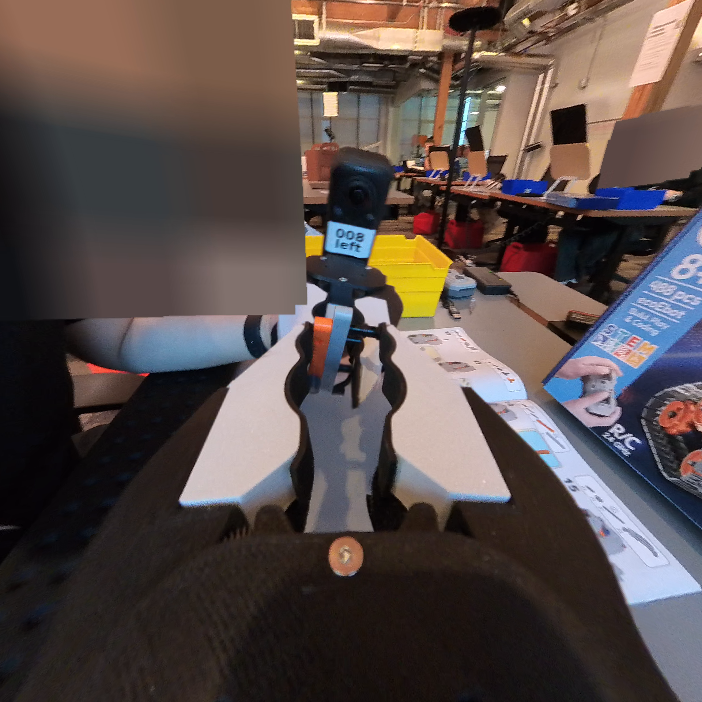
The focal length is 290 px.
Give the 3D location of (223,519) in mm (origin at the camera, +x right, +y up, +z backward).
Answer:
(-26, -34, -59)

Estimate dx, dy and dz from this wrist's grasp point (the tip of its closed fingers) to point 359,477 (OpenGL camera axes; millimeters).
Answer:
(9, -126, -111)

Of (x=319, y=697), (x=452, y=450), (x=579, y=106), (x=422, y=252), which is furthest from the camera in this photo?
(x=579, y=106)

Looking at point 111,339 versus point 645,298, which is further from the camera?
point 111,339

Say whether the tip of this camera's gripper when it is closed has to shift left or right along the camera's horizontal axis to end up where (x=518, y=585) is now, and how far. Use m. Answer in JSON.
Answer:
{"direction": "right", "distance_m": 0.028}

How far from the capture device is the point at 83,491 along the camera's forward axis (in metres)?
0.23

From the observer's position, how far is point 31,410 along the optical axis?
0.22 meters

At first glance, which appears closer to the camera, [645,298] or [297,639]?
[297,639]

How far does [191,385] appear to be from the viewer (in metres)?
0.34

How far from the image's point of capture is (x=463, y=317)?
53.7 centimetres

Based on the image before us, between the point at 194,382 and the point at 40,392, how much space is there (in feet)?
0.44

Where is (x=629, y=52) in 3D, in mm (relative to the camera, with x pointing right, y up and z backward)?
(3989, 4266, -4214)

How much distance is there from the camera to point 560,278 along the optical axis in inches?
94.69

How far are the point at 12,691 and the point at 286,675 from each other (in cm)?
22.3

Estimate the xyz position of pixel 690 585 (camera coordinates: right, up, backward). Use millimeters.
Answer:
(226, -156, -196)

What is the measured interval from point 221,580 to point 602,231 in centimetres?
267.0

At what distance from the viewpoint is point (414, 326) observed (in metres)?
0.51

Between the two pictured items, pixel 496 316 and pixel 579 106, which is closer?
pixel 496 316

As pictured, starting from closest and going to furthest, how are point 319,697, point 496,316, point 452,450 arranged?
point 319,697 → point 452,450 → point 496,316

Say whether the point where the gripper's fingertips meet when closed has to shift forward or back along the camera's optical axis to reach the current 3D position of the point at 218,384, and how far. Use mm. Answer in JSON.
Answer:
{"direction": "forward", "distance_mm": 198}

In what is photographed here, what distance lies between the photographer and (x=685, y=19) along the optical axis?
2115 millimetres

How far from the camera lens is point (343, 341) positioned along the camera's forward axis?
0.14 metres

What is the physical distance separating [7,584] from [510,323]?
62.8 centimetres

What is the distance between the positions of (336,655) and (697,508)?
307mm

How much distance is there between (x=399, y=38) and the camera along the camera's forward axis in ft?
15.85

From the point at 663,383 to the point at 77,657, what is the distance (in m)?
0.36

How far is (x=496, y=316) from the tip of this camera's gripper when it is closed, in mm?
476
